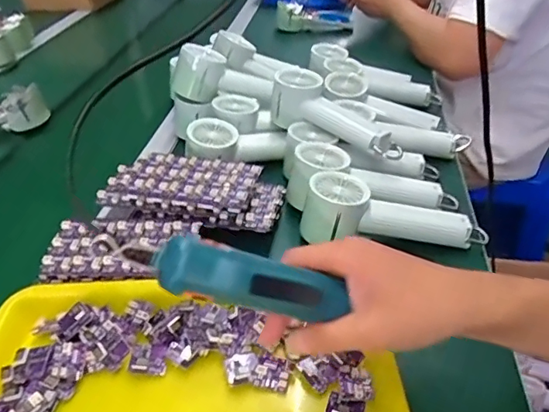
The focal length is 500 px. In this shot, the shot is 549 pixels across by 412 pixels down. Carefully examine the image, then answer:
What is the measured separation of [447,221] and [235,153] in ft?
0.852

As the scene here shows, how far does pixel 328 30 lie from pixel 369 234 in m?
0.736

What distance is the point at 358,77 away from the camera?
74.6cm

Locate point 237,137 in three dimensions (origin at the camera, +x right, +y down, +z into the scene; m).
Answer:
(-0.046, -0.085, 0.623)

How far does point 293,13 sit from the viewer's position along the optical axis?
3.565 feet

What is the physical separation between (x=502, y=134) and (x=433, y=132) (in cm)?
39.6

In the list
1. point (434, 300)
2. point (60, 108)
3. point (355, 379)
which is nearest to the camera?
point (434, 300)

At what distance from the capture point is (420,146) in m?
0.668

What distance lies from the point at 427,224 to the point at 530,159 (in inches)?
25.36

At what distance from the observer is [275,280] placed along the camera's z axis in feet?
1.005

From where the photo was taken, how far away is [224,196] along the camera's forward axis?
1.705 ft

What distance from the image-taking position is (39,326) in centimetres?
44.2

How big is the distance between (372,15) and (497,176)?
0.428 m

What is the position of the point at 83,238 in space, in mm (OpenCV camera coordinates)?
(-190, 32, 499)

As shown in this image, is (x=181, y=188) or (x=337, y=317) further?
(x=181, y=188)

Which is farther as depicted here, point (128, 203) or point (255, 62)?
point (255, 62)

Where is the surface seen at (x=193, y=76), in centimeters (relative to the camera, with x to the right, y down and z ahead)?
(-11.1, -17.7, 68.5)

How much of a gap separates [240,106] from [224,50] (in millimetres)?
134

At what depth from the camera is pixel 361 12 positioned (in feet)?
3.505

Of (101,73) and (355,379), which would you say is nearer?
(355,379)

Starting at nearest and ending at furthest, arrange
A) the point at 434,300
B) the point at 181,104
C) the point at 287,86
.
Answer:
the point at 434,300, the point at 287,86, the point at 181,104

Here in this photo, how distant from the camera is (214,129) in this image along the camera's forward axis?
24.58 inches

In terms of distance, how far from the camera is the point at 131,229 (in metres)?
0.519
